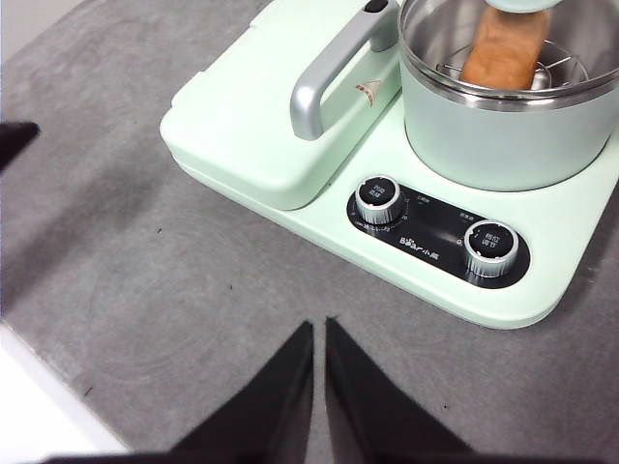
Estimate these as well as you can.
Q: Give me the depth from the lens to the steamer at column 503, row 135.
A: It's about 273 mm away.
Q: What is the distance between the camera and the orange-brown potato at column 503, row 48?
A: 286 mm, roughly.
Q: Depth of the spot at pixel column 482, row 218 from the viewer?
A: Approximately 307 mm.
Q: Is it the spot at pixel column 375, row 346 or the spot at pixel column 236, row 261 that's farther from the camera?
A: Probably the spot at pixel column 236, row 261.
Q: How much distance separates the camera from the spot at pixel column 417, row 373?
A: The spot at pixel column 417, row 373 sits about 318 mm away.
